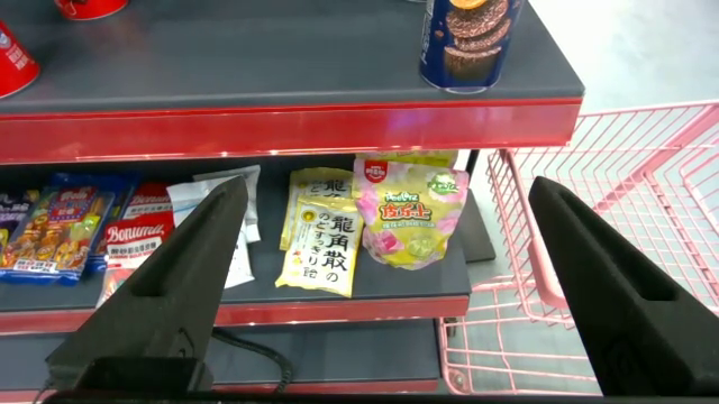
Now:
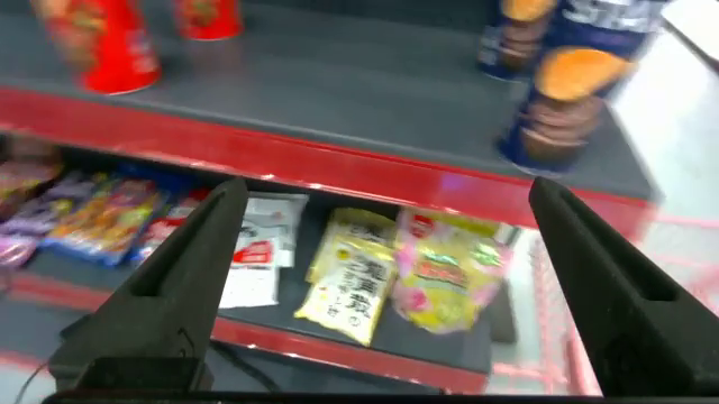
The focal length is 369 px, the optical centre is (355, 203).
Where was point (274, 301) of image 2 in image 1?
[250, 276]
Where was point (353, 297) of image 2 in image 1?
[326, 255]
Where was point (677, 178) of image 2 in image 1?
[617, 71]
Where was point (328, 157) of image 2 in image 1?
[251, 120]
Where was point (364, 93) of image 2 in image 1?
[277, 44]
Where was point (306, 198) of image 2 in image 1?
[258, 168]
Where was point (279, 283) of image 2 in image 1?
[249, 258]
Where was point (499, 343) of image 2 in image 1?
[475, 264]
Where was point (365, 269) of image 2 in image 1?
[333, 225]
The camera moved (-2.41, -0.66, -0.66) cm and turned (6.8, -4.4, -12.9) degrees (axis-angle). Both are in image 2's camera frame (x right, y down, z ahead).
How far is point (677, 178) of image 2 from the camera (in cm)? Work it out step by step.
In image 1: (617, 71)
Lens distortion: small
With the camera's turn undone = (617, 71) rotated by (-6.8, 4.4, 12.9) degrees = (674, 178)
Shift in x = 674 - 677 = -3 px, too small to triangulate
Depth by eye ≈ 179.6 cm
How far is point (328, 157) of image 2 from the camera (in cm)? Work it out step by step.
In image 1: (251, 120)
Lens distortion: small
With the camera's turn undone = (251, 120) rotated by (-6.8, 4.4, 12.9) degrees = (298, 149)
Shift in x = 298 - 328 = -30 px
Pixels from centre = 298 - 355 = -57 px
Depth = (focal length × move right - pixels from centre × move ahead) / shift = (369 × (-2.41) - (-57) × (-0.66)) / (-30) = (-889.29 - 37.62) / (-30) = -926.91 / (-30) = 30.9 cm
